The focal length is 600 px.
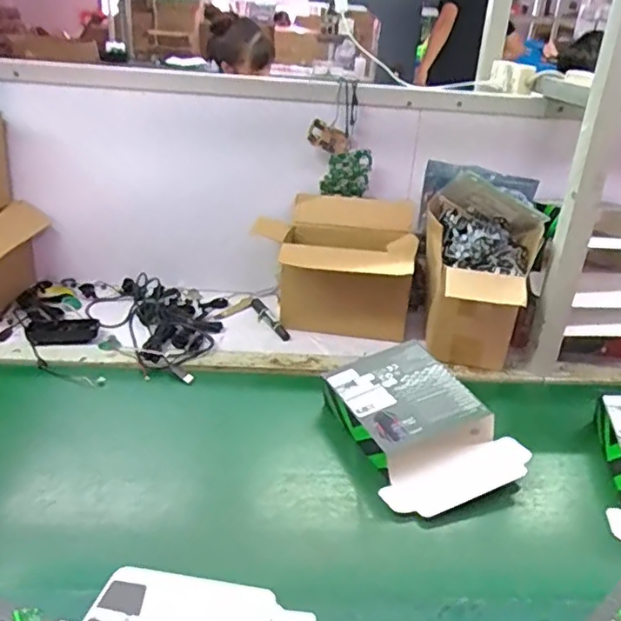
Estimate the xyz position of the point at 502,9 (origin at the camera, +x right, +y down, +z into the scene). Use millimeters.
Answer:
(414, -650, 1289)

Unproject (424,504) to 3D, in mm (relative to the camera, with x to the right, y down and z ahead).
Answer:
(137, 232, 713)

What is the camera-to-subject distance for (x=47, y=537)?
64.3 cm

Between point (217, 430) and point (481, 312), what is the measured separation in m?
0.46

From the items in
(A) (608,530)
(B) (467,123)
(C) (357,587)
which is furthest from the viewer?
(B) (467,123)

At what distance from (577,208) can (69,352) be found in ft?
2.68

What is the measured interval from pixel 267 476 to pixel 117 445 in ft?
0.69

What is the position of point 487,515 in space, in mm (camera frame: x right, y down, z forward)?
(210, 243, 709)

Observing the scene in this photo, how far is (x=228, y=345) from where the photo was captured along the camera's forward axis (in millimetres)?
1053

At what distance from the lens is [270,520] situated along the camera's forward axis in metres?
0.68

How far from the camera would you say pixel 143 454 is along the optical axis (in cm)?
77.8

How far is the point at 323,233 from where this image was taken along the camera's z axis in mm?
1179

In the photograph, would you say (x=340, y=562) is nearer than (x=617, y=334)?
Yes

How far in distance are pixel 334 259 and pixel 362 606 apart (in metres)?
0.57

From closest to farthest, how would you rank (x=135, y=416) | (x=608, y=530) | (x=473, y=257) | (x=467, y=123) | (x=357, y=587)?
1. (x=357, y=587)
2. (x=608, y=530)
3. (x=135, y=416)
4. (x=473, y=257)
5. (x=467, y=123)

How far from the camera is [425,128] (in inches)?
43.53

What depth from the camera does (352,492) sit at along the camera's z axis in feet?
2.40

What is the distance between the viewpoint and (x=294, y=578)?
24.16 inches

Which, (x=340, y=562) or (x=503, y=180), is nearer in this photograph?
(x=340, y=562)

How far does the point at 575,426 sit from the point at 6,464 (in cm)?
79.5

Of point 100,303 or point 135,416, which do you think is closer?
point 135,416

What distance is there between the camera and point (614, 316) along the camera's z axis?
98.8 cm

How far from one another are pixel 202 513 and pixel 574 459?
50.5 cm
